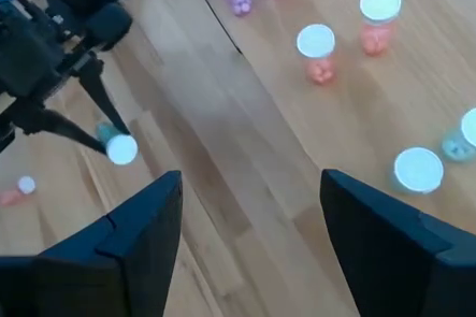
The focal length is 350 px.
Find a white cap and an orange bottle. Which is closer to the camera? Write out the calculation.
White cap: pixel (418, 167), depth ≈ 20.6 cm
Orange bottle: pixel (380, 0), depth ≈ 23.8 cm
Depths: 20.6 < 23.8
Closer to the camera: white cap
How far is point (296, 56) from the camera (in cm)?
31.3
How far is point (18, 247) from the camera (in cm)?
53.4
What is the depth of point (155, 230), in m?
0.074
